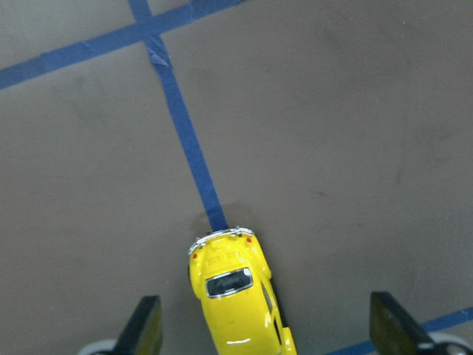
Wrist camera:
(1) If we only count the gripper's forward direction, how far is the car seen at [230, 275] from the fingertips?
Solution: 0.030 m.
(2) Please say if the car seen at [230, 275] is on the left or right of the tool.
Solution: Left.
